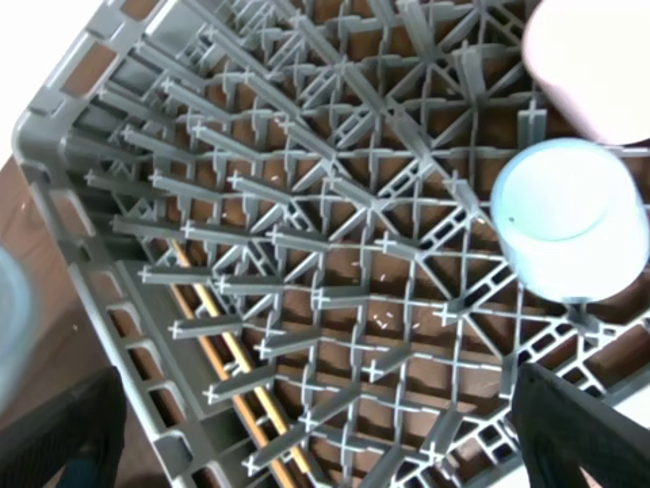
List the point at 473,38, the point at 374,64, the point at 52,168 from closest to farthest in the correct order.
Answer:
the point at 473,38, the point at 374,64, the point at 52,168

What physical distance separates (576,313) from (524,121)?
12.9 cm

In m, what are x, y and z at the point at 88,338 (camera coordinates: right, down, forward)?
(-0.258, 0.103, 0.477)

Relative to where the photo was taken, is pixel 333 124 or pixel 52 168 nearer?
pixel 333 124

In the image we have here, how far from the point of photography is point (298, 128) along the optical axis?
1.005 ft

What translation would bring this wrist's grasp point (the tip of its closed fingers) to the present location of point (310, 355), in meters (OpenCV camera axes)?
(-0.010, 0.055, 0.258)

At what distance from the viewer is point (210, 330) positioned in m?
0.35

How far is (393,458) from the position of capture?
31.0cm

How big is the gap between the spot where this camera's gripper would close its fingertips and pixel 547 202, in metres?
0.15

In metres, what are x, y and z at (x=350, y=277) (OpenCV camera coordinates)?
(0.020, 0.027, 0.357)

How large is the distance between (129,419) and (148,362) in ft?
0.45

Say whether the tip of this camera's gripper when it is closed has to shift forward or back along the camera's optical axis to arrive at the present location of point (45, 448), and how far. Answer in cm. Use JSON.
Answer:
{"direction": "back", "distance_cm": 2.3}

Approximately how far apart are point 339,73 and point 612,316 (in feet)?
0.87

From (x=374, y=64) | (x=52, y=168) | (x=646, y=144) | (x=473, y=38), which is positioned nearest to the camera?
(x=646, y=144)

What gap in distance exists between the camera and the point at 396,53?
1.141ft

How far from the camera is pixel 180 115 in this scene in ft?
1.45

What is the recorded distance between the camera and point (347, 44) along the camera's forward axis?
367mm

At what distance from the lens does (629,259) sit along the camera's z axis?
21.0 cm

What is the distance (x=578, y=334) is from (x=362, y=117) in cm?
22.1

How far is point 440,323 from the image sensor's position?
321mm

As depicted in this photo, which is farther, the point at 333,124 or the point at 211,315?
the point at 211,315

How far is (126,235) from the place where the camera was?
1.405 feet

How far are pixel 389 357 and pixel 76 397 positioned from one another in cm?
23.1

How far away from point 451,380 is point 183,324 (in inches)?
7.78

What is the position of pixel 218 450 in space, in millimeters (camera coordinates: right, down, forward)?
(-81, 158, 336)

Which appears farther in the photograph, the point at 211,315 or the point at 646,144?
the point at 211,315

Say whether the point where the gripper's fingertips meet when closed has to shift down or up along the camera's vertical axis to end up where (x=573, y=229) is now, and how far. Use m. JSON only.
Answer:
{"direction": "up", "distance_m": 0.040}
